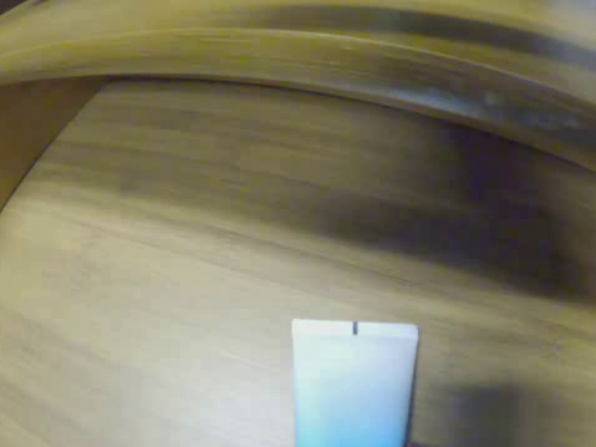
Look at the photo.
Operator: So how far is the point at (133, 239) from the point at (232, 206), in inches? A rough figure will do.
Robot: Around 2 inches.
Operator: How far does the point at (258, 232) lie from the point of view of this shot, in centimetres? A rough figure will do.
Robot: Around 18 centimetres.
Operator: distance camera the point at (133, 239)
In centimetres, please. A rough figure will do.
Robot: Around 18 centimetres.
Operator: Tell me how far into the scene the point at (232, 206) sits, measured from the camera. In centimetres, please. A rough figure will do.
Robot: Around 19 centimetres.
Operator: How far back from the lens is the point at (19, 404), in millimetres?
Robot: Around 146 millimetres.
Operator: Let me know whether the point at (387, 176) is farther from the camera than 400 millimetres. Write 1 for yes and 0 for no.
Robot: 0
